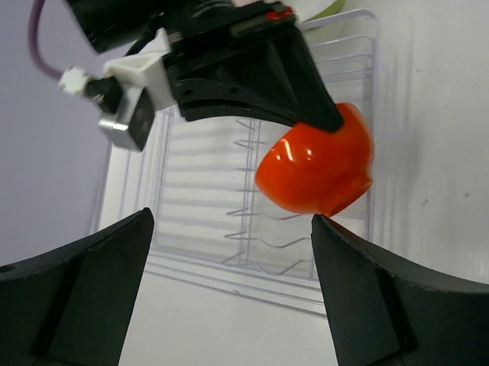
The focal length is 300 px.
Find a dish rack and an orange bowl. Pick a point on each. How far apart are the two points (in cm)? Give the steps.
Dish rack: at (223, 239), depth: about 47.6 cm
Orange bowl: at (315, 171), depth: about 22.5 cm
Gap in the image plane: about 12.9 cm
Depth gap = 47.6 - 22.5 = 25.1 cm
Distance = sqrt(gap in the image plane^2 + depth gap^2) = sqrt(12.9^2 + 25.1^2) = 28.2 cm
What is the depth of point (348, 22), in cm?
42.7
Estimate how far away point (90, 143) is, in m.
0.63
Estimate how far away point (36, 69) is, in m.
0.53
